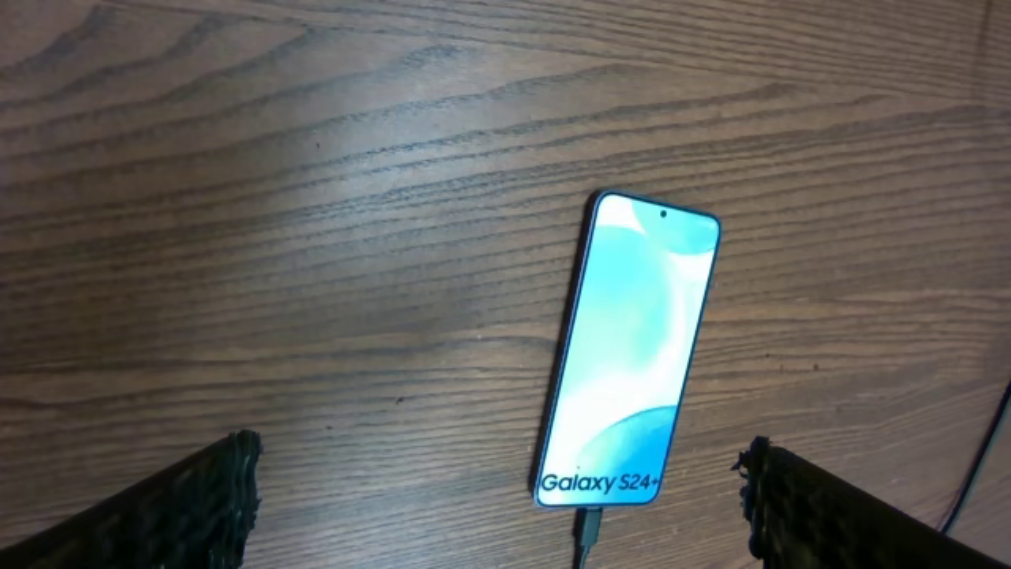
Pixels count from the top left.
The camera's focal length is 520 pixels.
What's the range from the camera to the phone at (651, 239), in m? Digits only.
0.246
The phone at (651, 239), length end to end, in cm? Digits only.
15.6
